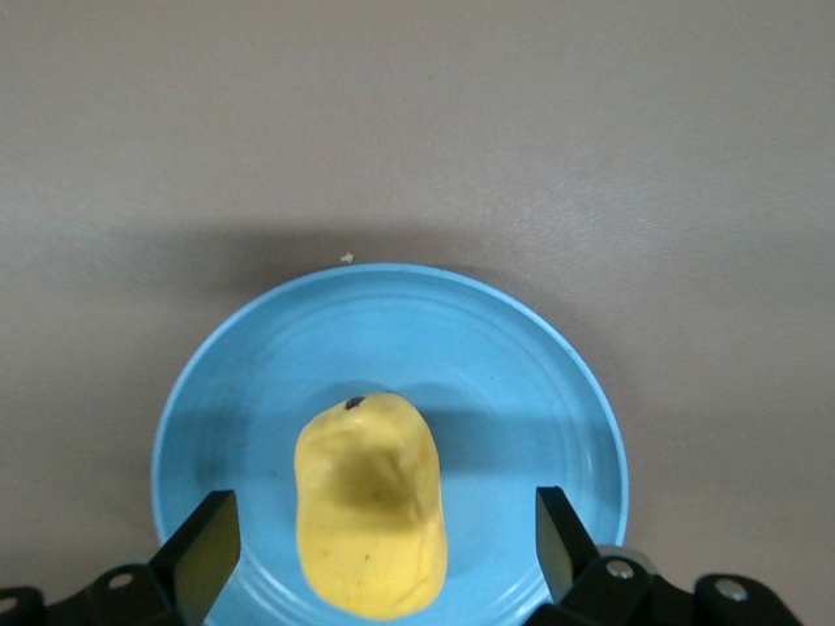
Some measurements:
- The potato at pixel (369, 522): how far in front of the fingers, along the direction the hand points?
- 1.6 cm.
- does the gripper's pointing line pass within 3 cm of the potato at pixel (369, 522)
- Yep.
